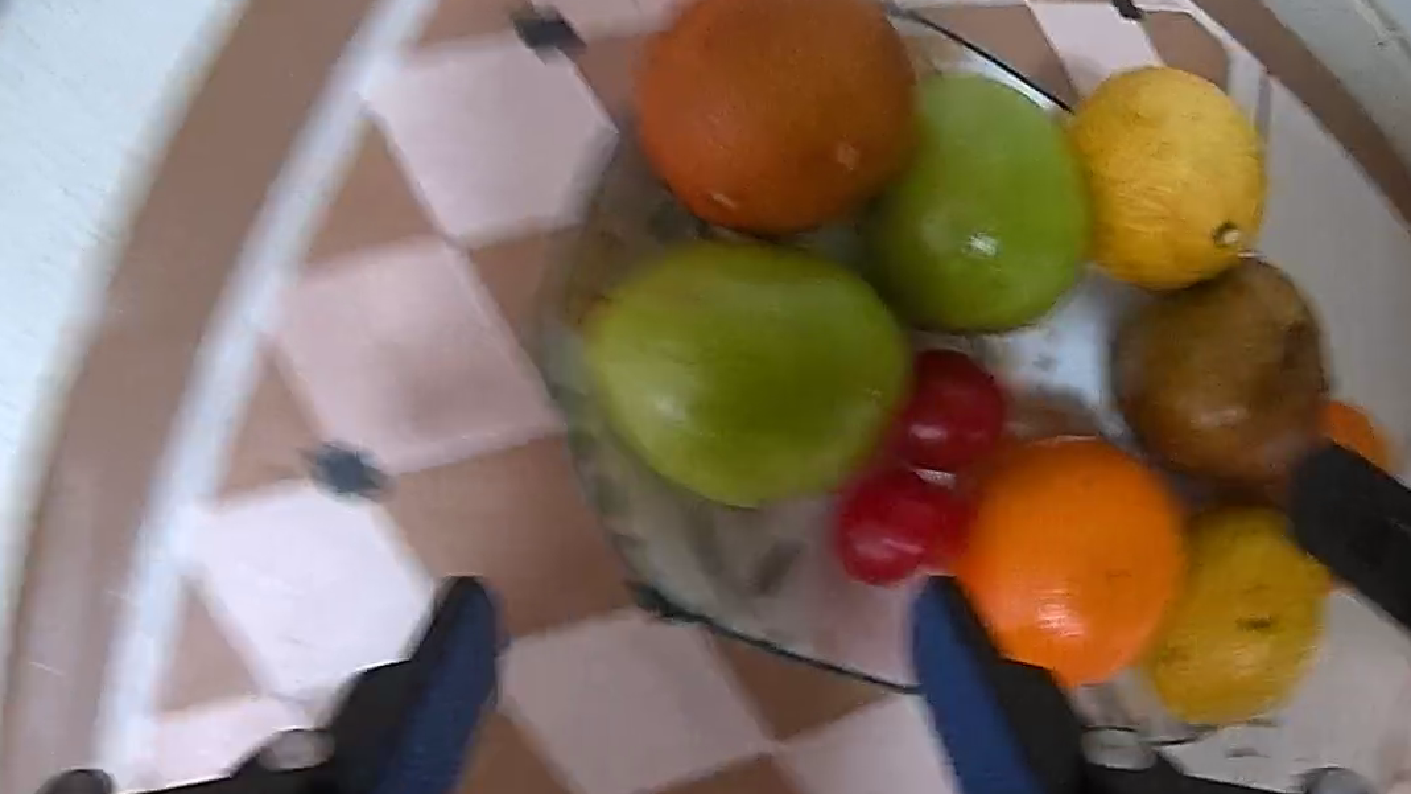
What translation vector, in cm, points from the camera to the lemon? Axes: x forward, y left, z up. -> (15.7, -10.6, 4.4)
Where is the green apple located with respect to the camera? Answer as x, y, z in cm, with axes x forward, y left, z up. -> (15.7, -5.7, 3.2)
